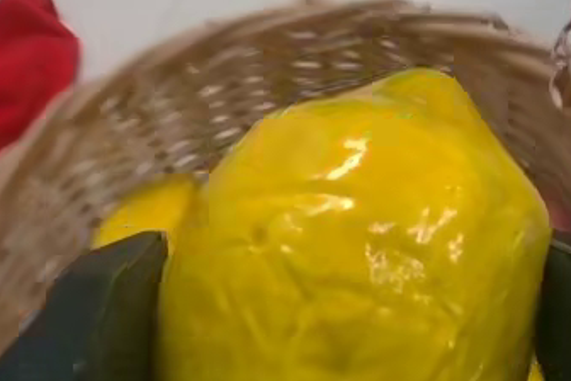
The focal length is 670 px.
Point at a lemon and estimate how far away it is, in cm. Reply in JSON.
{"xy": [356, 267], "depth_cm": 7.6}
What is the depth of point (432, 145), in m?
0.086
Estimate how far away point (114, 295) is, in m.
0.075
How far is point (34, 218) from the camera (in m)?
0.221
